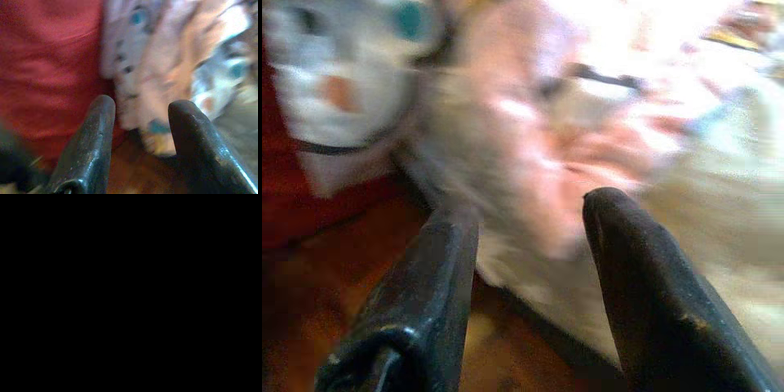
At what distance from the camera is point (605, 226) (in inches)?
3.33

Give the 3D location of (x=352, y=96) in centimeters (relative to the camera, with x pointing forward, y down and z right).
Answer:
(24.4, -7.3, -12.4)

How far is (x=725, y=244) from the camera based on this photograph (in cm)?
18.3

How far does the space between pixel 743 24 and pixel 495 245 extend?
0.887 feet

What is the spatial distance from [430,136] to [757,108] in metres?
0.243

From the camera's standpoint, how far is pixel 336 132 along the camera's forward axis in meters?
0.251

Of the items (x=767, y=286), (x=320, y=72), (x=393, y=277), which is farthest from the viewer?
(x=320, y=72)

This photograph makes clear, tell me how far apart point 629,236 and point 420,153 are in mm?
271

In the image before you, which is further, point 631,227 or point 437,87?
point 437,87

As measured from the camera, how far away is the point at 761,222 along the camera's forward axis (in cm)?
18.1

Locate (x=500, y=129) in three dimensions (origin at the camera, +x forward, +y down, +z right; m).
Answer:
(0.206, -0.041, -0.012)

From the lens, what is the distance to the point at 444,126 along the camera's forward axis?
0.266 metres

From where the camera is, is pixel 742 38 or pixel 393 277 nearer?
pixel 393 277

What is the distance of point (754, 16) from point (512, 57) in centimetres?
18.8

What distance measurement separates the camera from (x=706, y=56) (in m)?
0.217

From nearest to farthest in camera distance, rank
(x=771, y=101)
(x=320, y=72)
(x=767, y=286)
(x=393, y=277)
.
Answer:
(x=393, y=277)
(x=767, y=286)
(x=771, y=101)
(x=320, y=72)

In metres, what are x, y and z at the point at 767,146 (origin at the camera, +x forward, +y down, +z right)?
(0.195, -0.029, 0.150)

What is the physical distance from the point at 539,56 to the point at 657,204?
0.370ft

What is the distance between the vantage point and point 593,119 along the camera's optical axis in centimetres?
20.0

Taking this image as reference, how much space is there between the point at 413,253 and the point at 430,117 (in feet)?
0.733

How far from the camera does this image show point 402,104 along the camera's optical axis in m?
0.254

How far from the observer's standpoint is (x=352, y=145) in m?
0.260

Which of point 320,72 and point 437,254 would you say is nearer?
point 437,254
